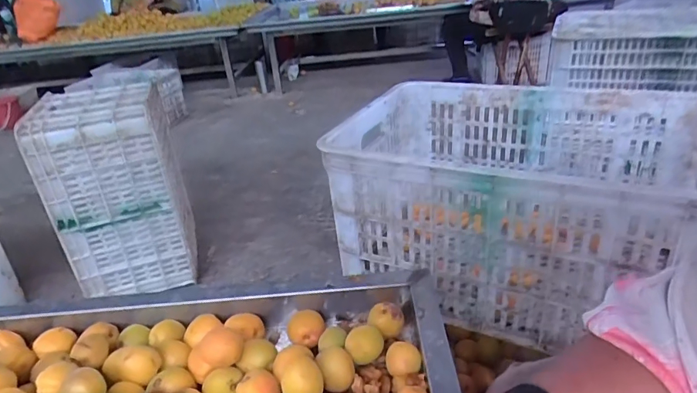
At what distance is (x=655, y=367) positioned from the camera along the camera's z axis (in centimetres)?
28.7

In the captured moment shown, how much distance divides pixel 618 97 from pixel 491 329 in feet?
1.44

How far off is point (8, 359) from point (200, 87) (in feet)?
7.04

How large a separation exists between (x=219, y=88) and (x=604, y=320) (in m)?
2.36

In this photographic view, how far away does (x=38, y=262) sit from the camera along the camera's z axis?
1.36 metres

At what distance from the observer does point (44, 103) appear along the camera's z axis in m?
1.08

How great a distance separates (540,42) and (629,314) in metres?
2.47

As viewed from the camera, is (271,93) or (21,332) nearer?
(21,332)

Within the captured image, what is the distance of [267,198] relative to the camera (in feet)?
5.36

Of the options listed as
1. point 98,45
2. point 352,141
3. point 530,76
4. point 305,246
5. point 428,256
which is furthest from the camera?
point 530,76

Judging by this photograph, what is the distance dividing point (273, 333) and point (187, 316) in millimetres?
105

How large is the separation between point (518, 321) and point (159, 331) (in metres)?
0.48

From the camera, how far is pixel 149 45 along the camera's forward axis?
7.096ft

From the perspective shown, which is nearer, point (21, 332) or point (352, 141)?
point (21, 332)

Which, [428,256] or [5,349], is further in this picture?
[428,256]

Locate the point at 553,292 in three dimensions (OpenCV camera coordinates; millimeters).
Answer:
(272, 127, 617)

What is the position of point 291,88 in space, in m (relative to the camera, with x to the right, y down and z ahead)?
(-0.306, -0.583, 2.507)

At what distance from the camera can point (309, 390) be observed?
0.44 m

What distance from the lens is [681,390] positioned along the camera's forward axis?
0.921ft

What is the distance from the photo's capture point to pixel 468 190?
59.1 centimetres

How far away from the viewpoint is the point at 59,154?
978 millimetres

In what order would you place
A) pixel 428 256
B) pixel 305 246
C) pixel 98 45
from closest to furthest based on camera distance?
pixel 428 256
pixel 305 246
pixel 98 45

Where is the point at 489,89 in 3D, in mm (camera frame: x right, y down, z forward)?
(258, -195, 850)
